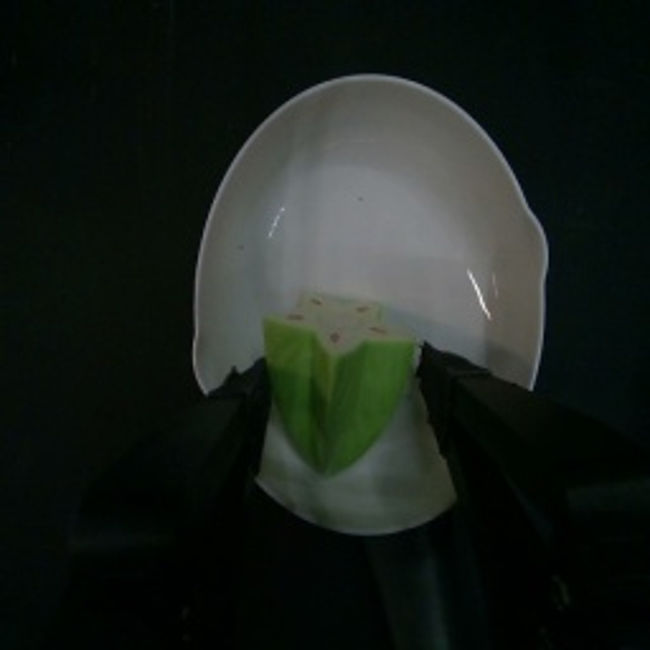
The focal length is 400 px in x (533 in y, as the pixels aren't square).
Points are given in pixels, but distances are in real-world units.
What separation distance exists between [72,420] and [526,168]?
0.19 metres

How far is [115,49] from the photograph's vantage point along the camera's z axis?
154mm

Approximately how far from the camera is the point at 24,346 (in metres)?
0.16

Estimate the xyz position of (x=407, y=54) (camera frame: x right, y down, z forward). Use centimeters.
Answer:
(3.0, -7.5, 14.5)

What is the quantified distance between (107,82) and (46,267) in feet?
0.20

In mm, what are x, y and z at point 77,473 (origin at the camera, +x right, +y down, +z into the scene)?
(-96, 43, 154)

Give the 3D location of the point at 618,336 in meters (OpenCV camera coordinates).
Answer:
(0.105, 0.003, 0.141)

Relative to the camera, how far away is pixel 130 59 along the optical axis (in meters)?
0.15

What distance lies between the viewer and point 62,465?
6.09 inches

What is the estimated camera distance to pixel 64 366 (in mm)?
155

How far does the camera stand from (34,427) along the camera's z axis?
0.16m

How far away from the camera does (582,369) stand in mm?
141

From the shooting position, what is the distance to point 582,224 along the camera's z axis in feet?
0.46

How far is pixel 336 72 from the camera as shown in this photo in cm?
14.5

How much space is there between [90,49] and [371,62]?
0.362 feet
